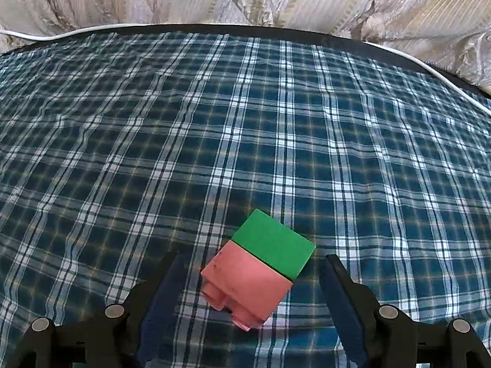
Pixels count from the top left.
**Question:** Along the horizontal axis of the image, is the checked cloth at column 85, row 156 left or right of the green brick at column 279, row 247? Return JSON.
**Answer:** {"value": "left"}

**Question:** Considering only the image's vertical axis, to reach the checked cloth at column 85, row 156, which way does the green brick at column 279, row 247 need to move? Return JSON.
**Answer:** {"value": "up"}

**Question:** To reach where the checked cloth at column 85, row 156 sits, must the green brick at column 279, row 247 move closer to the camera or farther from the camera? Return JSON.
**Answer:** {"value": "farther"}

